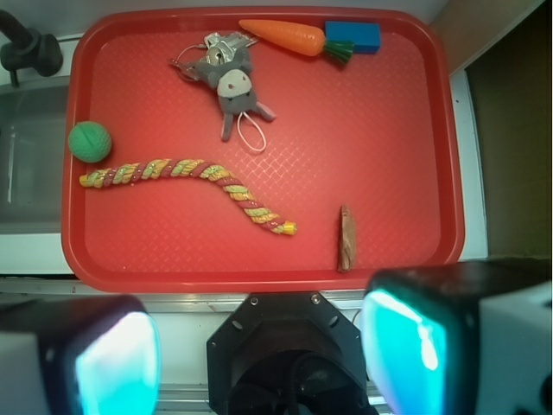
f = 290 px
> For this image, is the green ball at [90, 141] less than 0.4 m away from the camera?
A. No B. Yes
B
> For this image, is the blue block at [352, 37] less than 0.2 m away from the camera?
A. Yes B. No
B
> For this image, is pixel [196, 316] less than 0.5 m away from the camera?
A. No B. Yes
B
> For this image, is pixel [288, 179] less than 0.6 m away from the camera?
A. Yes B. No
A
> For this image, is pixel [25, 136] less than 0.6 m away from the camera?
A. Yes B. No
A
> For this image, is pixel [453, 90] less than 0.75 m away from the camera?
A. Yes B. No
A
